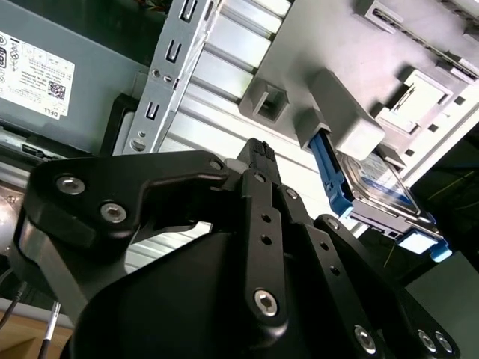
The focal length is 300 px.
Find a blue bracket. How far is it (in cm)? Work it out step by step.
Location: (331, 177)
Edge pixels: (321, 178), (341, 171)
Apparent span = sqrt((341 - 321)^2 + (178 - 171)^2) = 21 px
True span ≈ 2.0 cm
Depth = focal length * true span / apparent span = 300 * 2.0 / 21 = 28.6 cm
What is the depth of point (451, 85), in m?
0.328
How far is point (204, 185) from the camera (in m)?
0.108
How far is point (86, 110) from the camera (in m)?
0.192
